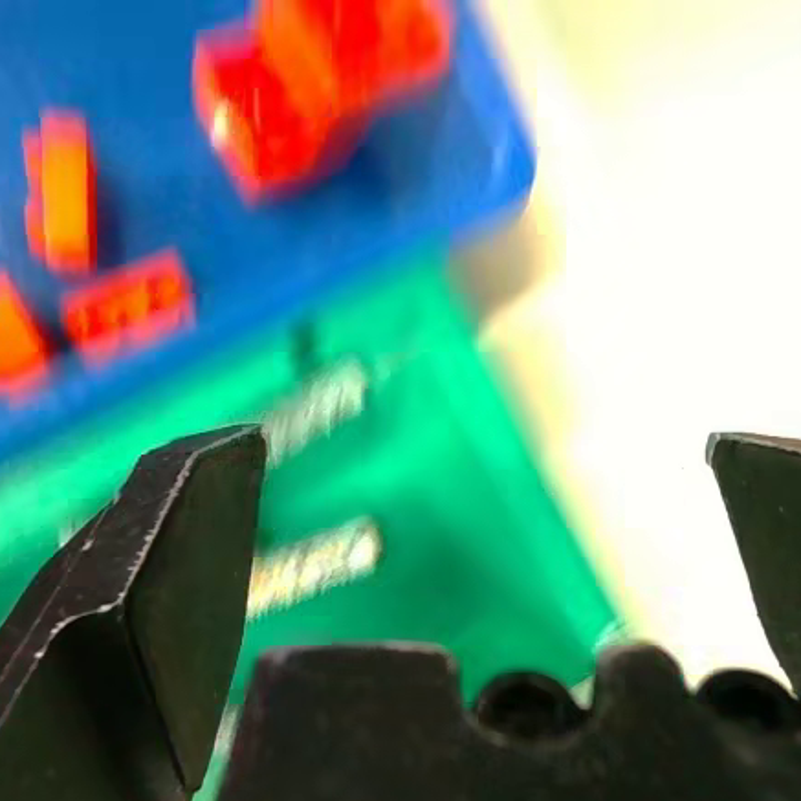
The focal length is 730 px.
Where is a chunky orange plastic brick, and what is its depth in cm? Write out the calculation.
Location: (138, 303)
Edges: (70, 335), (189, 283)
Size in pixels = √((189 - 70)² + (335 - 283)²) = 130 px
Real size ≈ 3.4 cm
Distance = focal length × real size / size in pixels = 730 × 3.4 / 130 = 19.1 cm
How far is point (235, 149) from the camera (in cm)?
19.5
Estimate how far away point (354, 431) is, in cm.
20.5
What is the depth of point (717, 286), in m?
0.285
